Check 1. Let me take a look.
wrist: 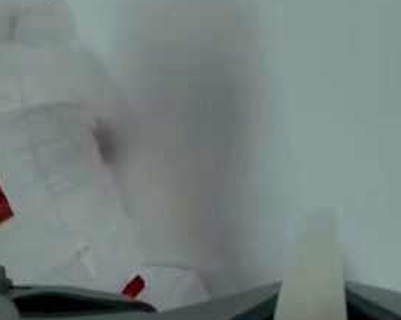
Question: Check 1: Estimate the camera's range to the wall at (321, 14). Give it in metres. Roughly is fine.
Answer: 0.22 m

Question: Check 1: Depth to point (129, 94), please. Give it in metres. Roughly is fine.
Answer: 0.37 m

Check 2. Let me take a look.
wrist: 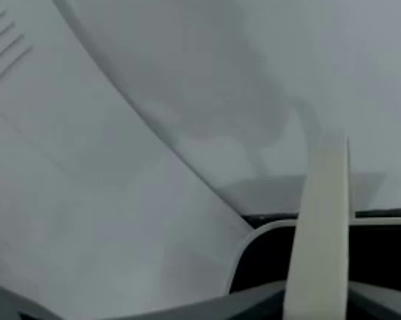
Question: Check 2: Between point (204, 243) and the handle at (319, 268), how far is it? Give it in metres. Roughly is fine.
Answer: 0.34 m

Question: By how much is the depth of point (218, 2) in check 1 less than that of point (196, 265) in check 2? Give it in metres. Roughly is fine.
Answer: 0.09 m

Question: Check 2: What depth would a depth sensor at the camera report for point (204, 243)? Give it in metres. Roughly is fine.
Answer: 0.39 m

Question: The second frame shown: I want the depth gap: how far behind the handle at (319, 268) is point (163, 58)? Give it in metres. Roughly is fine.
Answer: 0.16 m

